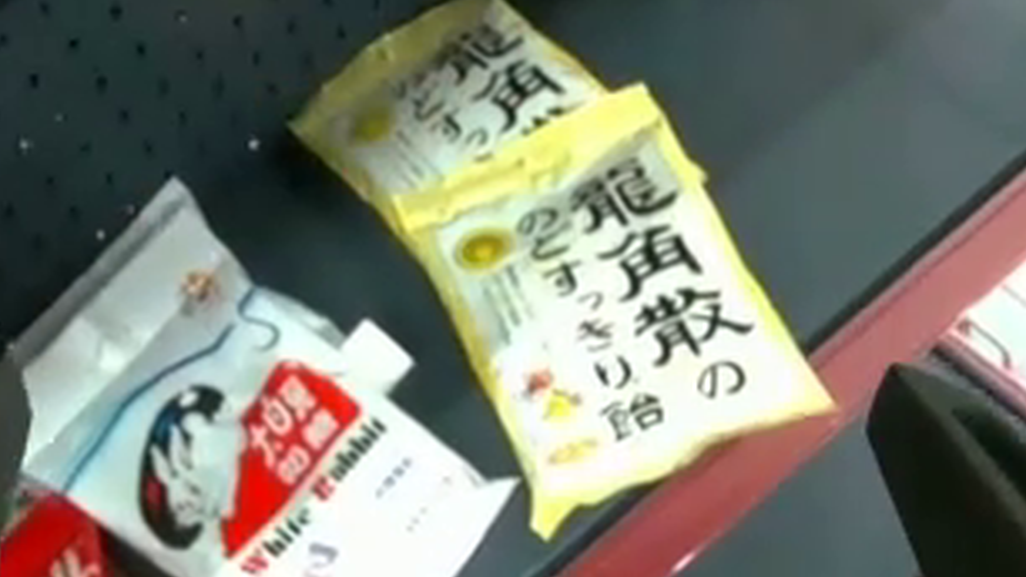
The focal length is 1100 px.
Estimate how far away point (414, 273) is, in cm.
54.5
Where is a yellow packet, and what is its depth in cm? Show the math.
Pixel: (638, 360)
Opposite edges: (474, 361), (732, 246)
Apparent size = √((732 - 474)² + (361 - 246)²) = 282 px
True size ≈ 12.3 cm
Distance from the camera = focal length · true size / apparent size = 1100 · 12.3 / 282 = 48.0 cm
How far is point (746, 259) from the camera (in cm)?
50.3
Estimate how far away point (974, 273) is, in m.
0.501
